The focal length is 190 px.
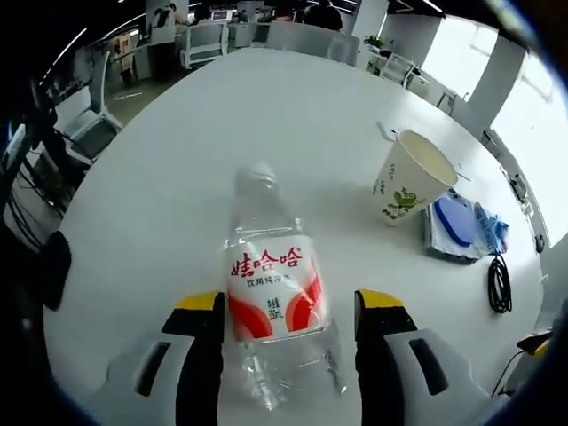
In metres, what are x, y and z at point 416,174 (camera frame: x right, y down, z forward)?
(0.095, -0.027, 0.115)

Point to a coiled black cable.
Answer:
(499, 284)

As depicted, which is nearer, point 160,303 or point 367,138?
point 160,303

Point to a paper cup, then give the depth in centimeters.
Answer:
[410, 173], 11.9 centimeters

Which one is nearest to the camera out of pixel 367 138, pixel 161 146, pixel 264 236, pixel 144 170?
pixel 264 236

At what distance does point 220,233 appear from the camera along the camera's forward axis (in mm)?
146

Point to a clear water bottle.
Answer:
(271, 284)

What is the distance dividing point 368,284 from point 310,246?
8.2cm

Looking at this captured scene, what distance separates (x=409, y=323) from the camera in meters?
0.063

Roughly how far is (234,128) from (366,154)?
180mm

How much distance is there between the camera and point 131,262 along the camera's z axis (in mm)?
116

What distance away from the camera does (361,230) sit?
169mm

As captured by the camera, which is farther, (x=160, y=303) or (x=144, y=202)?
(x=144, y=202)

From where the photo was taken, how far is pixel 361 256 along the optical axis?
154 mm

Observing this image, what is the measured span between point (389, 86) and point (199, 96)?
26.56 inches

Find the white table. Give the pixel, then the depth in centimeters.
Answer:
(177,177), 16.9 centimeters

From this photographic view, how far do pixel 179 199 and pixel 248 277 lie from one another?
12.2 centimetres

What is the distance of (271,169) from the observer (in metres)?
0.191

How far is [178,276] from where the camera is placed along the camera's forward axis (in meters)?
0.121

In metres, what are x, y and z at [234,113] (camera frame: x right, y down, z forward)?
(-0.081, -0.144, 0.242)

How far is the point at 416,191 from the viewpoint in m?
0.124
